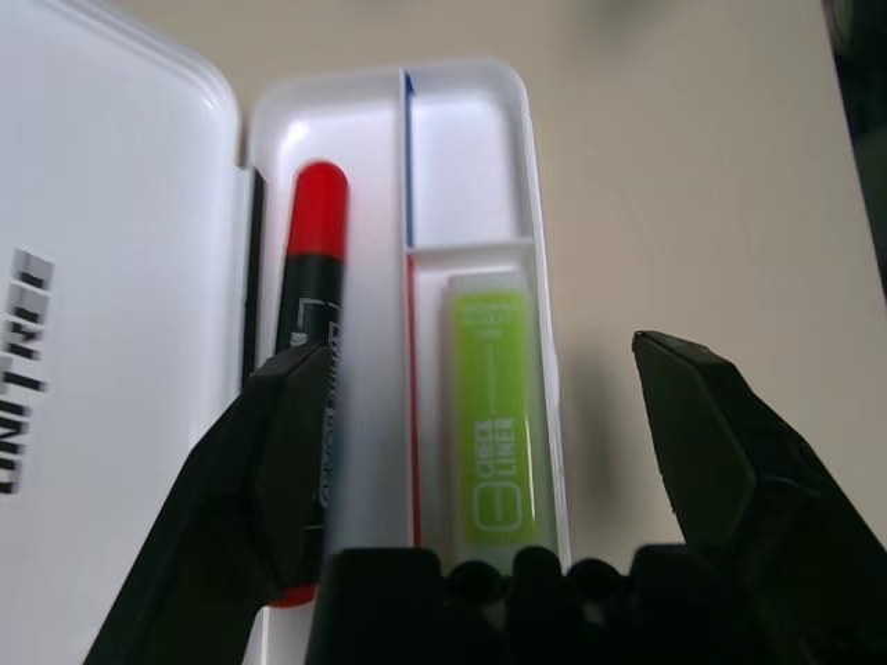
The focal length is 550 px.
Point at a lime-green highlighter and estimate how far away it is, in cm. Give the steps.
Position in the image: (503, 511)
Edges: (453, 425), (544, 419)
Size in pixels = √((544 - 453)² + (425 - 419)²) = 91 px
Actual size ≈ 2.4 cm
Depth = focal length · actual size / size in pixels = 550 · 2.4 / 91 = 14.5 cm
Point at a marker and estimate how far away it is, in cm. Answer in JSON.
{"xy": [315, 248], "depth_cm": 15.6}
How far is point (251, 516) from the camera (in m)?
0.079
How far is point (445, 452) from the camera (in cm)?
14.6
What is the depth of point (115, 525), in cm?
12.7
